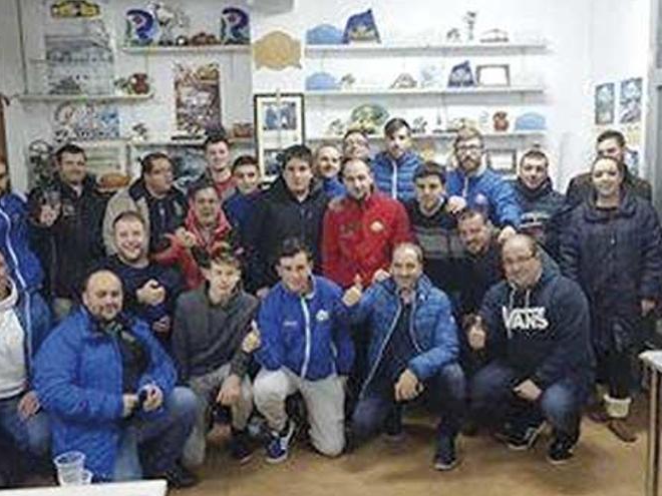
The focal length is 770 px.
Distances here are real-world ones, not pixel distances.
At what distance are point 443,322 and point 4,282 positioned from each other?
1895mm

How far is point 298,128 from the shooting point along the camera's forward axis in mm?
5273

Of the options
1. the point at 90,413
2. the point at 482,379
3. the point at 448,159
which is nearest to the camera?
the point at 90,413

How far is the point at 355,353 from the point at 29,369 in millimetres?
1453

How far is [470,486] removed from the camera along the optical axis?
126 inches

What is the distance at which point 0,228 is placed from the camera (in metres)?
3.66

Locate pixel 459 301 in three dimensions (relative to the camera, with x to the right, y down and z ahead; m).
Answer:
(0.64, 0.26, 3.81)

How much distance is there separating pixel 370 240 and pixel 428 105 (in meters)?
2.02

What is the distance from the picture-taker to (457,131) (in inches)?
202

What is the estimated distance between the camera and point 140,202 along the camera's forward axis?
12.6 feet

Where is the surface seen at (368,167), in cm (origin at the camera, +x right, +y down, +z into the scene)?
(19, -40, 387)

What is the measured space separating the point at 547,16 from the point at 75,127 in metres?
3.39

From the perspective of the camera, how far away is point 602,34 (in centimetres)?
504

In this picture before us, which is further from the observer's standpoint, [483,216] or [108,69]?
[108,69]

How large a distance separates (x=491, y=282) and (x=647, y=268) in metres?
0.78

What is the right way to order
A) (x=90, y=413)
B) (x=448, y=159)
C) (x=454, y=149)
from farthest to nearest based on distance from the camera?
(x=448, y=159), (x=454, y=149), (x=90, y=413)

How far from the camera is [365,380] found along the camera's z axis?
3.68 m

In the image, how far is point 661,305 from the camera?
3.89m

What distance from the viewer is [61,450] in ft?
9.78

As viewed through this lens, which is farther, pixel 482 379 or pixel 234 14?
pixel 234 14

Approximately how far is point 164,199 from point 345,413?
4.55 ft

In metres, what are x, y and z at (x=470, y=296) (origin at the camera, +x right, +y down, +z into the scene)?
(0.69, 0.24, 3.81)

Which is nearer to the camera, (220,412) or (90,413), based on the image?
(90,413)
